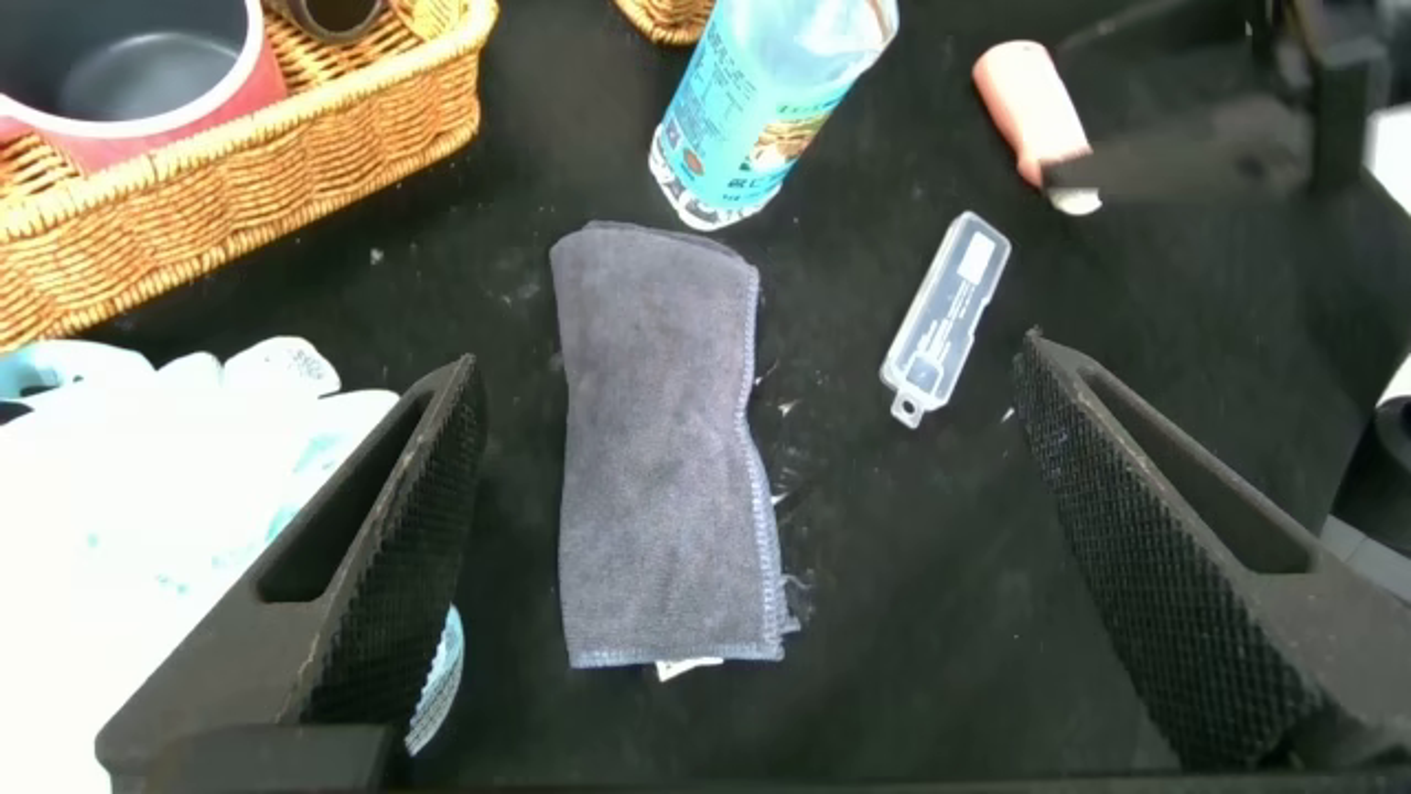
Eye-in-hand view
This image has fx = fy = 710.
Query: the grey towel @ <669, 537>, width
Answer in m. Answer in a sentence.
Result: Side to side, the width of the grey towel @ <669, 537> is about 0.077 m.
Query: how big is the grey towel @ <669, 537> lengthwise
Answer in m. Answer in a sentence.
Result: The true length of the grey towel @ <669, 537>, not its pixel size, is 0.172 m.
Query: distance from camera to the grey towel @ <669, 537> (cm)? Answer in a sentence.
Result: From where the picture was taken, the grey towel @ <669, 537> is about 27.6 cm away.
